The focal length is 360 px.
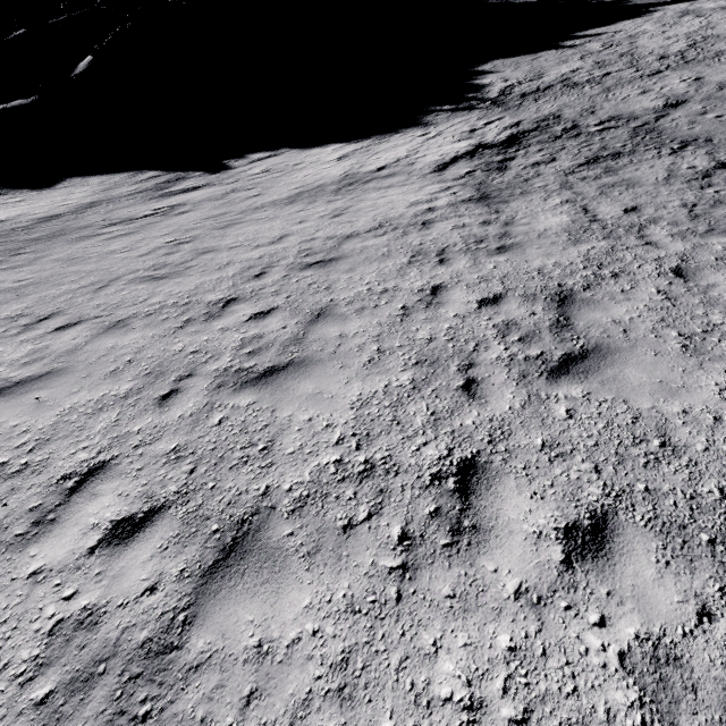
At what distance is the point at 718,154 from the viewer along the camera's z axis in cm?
1134

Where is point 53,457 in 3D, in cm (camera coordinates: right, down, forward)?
(-373, 114, 438)

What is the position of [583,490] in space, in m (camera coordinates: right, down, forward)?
(2.00, 1.16, 3.29)

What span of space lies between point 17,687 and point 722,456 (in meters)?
6.05

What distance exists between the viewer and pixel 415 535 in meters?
3.12

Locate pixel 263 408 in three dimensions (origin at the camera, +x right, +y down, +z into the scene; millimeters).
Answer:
(-1280, 592, 4680)

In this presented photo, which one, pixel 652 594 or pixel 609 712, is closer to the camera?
pixel 609 712

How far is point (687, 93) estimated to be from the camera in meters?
16.6

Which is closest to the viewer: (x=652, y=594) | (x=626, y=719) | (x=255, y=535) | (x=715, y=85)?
(x=626, y=719)

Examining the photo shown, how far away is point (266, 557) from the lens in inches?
123

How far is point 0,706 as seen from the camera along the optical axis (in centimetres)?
249

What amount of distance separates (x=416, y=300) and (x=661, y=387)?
3732 millimetres

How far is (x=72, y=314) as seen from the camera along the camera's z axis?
25.6 feet

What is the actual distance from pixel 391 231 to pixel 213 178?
15142 millimetres

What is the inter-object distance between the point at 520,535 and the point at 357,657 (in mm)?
1558

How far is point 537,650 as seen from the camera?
2412 millimetres

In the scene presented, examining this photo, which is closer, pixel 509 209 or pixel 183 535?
pixel 183 535

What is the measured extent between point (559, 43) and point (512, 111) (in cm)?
2155

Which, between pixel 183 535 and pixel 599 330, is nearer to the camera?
pixel 183 535

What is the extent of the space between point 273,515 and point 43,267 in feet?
40.6

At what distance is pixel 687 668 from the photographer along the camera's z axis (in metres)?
2.27

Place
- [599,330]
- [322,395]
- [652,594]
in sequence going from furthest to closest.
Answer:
[599,330]
[322,395]
[652,594]

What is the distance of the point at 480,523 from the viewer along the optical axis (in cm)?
315
